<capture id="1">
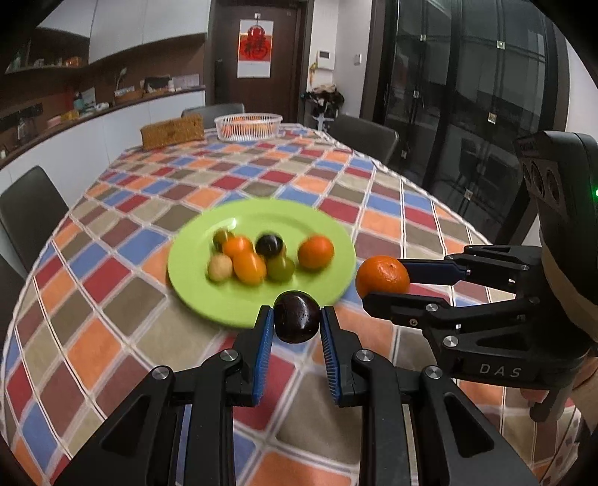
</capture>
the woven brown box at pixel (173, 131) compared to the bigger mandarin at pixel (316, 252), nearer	bigger mandarin
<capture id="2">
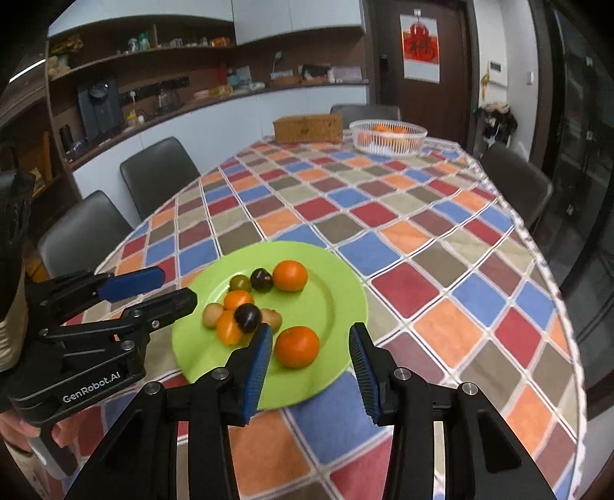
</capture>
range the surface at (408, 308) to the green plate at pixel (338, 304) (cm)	8
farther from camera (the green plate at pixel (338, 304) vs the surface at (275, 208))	surface at (275, 208)
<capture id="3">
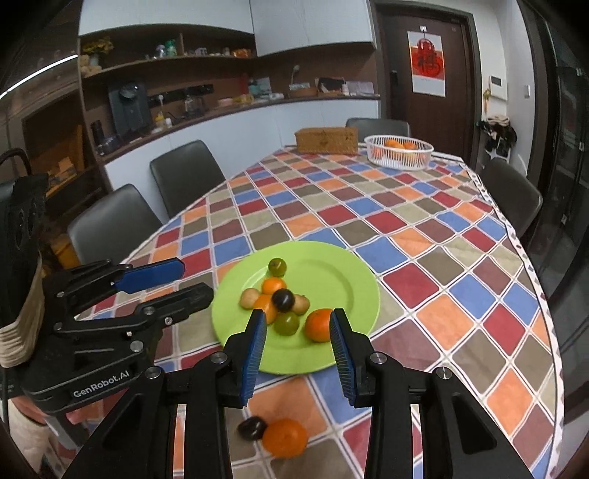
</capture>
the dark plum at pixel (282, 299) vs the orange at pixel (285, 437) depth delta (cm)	11
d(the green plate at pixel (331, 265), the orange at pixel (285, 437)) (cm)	24
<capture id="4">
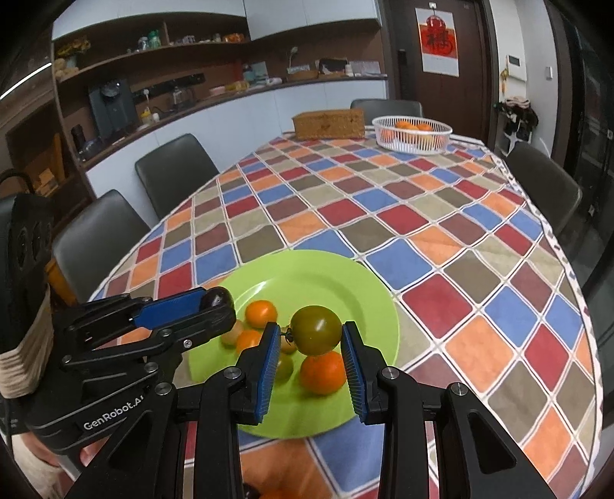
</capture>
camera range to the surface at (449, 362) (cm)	19
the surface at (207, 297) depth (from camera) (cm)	15
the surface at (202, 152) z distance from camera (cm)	100
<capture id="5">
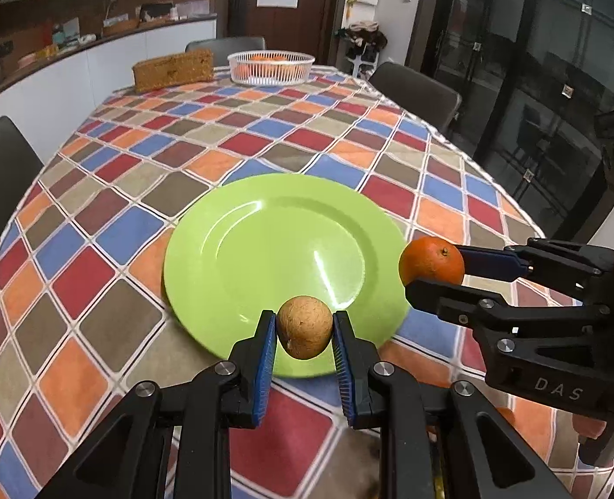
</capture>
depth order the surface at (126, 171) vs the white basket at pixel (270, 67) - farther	white basket at pixel (270, 67)
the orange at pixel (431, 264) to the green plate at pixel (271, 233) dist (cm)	16
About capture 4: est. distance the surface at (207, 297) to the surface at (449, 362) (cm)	22
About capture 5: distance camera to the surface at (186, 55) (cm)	59
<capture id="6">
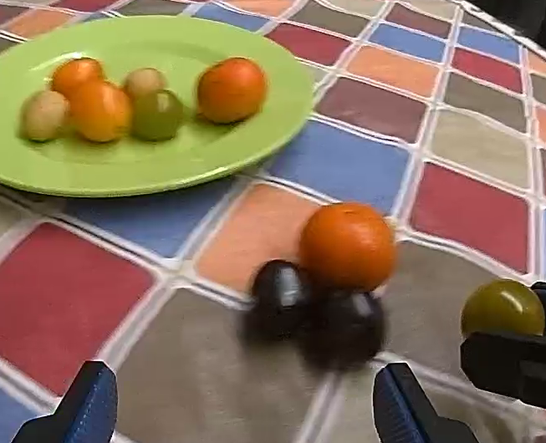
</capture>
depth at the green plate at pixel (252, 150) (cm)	25
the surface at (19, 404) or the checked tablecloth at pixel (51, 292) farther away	checked tablecloth at pixel (51, 292)
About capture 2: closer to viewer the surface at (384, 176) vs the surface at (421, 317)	surface at (421, 317)
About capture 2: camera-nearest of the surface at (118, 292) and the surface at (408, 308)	surface at (118, 292)
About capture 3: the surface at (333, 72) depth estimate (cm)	157
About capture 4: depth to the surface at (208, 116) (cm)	106
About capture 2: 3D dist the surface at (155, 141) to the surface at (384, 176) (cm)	109
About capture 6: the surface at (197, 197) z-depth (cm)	25
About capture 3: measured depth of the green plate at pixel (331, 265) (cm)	33
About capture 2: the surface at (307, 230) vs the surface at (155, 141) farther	surface at (155, 141)
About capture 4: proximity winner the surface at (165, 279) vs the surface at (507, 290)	surface at (507, 290)
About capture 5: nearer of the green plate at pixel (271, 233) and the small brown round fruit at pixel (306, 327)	small brown round fruit
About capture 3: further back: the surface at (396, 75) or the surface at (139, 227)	surface at (396, 75)
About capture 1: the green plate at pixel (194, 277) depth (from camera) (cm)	23
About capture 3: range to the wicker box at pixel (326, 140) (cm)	83
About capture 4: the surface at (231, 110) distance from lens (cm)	120
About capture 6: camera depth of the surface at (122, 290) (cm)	20
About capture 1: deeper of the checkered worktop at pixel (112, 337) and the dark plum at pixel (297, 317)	checkered worktop
